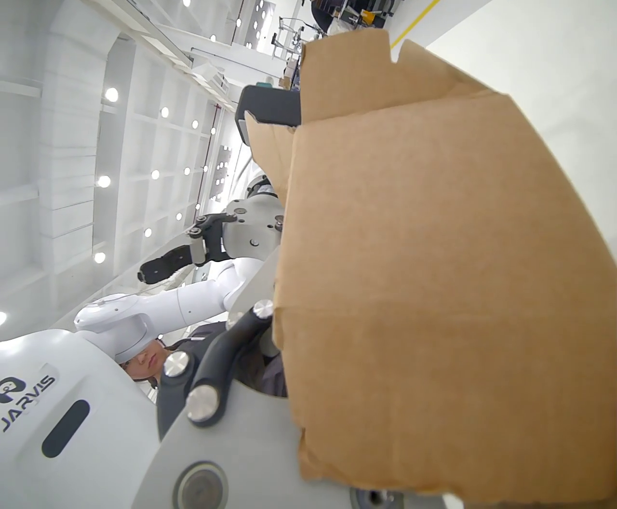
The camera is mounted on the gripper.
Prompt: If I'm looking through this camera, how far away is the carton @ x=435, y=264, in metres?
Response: 0.052m

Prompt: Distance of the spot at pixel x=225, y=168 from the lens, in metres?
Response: 7.090m

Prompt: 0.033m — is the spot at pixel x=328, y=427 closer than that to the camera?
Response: no

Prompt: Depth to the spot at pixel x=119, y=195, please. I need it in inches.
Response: 178.6in

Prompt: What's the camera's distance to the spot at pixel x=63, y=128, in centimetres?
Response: 338.9cm

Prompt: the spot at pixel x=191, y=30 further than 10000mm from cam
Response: no

